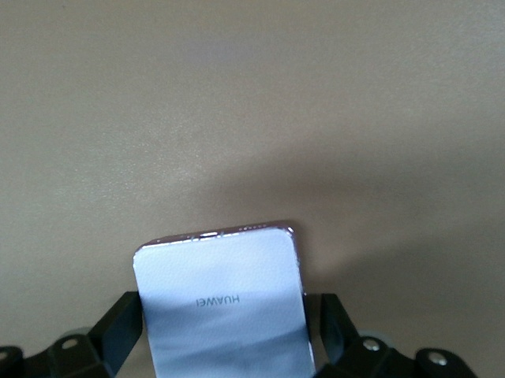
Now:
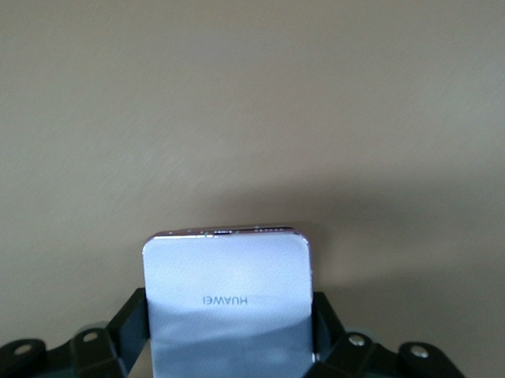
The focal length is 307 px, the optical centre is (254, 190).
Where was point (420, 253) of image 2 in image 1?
[445, 167]
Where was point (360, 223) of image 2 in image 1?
[376, 145]
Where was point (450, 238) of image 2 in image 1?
[477, 146]
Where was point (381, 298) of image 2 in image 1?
[410, 222]
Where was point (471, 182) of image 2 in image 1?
[492, 81]
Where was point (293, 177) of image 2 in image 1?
[298, 107]
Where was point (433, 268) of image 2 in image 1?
[462, 182]
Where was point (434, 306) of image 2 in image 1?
[468, 222]
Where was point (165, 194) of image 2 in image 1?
[164, 147]
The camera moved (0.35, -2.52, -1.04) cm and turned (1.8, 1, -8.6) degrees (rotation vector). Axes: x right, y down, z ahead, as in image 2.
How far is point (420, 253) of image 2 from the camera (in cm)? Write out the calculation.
Match in image 1: (445, 167)
Lens distortion: small
Without the rotation = (445, 167) rotated by (-1.8, -1, 8.6) degrees = (438, 205)
Shift in y = 205 - 253 = -48 px
Pixels from centre = 205 - 190 = 15 px
Depth = (focal length * move down - pixels from centre * move ahead) / shift = (307 * (-2.52) - 15 * (-1.04)) / (-48) = (-773.64 - (-15.6)) / (-48) = -758.04 / (-48) = 15.8 cm
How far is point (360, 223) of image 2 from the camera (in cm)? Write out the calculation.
Match in image 1: (376, 145)
Lens distortion: small
Without the rotation = (376, 145) rotated by (-1.8, -1, 8.6) degrees = (374, 173)
Shift in y = 173 - 223 = -50 px
Pixels from centre = 173 - 190 = -17 px
Depth = (focal length * move down - pixels from centre * move ahead) / shift = (307 * (-2.52) - (-17) * (-1.04)) / (-50) = (-773.64 - 17.68) / (-50) = -791.32 / (-50) = 15.8 cm
